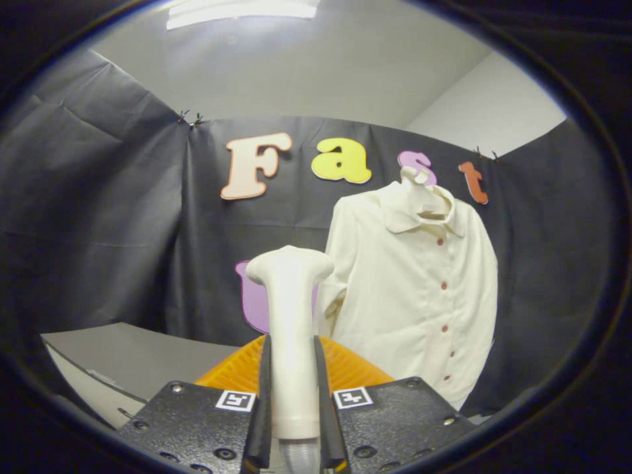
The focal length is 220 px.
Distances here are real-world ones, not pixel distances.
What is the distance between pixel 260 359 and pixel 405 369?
33.8cm

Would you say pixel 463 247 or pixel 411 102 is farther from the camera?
pixel 411 102

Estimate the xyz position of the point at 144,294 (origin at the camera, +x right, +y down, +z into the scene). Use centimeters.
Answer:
(-48.9, 18.7, 45.4)

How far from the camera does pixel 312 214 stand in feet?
2.44

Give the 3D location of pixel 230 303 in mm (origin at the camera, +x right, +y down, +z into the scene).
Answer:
(-288, 259, 664)

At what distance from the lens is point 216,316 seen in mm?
640

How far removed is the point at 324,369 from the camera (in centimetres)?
9.2

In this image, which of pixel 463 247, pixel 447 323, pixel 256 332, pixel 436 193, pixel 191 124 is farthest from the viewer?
pixel 191 124

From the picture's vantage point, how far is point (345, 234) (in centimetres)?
38.0

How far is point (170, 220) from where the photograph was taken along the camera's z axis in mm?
585

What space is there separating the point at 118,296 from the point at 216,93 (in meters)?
2.31

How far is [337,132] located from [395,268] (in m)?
0.80

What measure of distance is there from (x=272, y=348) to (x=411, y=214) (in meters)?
0.37

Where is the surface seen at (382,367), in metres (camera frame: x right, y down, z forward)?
(0.122, 0.254, 0.294)

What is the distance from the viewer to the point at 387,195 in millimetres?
418

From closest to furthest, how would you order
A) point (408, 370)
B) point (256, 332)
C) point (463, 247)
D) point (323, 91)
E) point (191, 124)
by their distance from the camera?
point (408, 370) → point (463, 247) → point (256, 332) → point (191, 124) → point (323, 91)

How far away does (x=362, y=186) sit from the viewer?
0.80m

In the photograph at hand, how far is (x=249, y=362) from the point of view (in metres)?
0.10

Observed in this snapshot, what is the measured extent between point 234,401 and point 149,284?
2.056 feet

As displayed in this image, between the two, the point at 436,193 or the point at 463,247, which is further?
the point at 436,193

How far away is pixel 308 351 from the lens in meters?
0.12

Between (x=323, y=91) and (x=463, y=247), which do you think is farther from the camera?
(x=323, y=91)

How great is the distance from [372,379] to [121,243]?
0.67 meters
